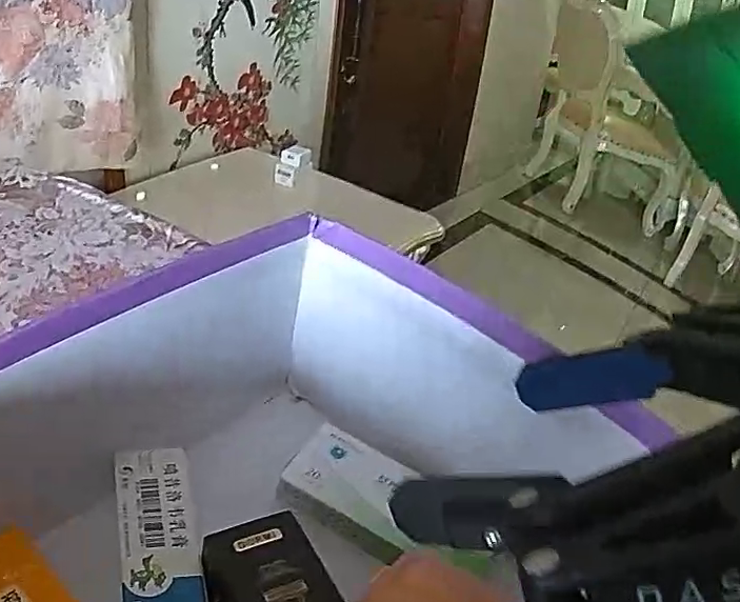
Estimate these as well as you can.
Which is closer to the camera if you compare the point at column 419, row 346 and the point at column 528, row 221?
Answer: The point at column 419, row 346.
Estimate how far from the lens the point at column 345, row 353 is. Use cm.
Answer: Roughly 32.9 centimetres.
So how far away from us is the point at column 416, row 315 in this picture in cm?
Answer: Roughly 29.5 centimetres.
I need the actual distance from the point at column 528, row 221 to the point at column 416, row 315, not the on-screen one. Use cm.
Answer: Roughly 243.8 centimetres.
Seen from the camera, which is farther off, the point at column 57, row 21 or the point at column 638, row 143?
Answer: The point at column 638, row 143.
